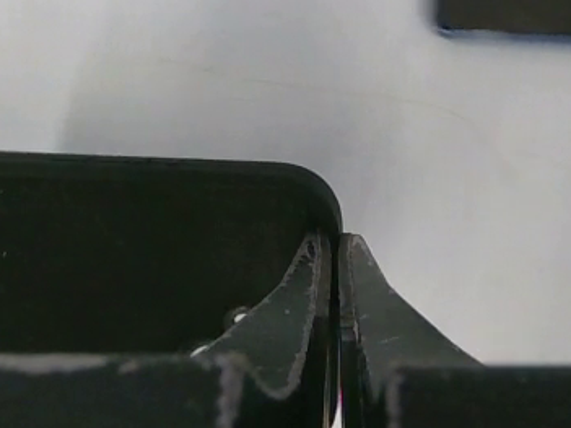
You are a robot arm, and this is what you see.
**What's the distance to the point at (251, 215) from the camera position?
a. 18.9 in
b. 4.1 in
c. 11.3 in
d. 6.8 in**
d

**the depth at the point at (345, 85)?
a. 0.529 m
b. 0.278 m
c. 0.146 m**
b

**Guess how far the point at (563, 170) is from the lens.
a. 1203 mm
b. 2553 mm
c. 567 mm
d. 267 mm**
d

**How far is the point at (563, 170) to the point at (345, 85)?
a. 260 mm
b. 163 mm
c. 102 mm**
c

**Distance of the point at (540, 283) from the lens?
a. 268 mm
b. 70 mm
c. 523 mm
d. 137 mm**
a

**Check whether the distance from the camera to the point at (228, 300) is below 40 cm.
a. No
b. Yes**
b

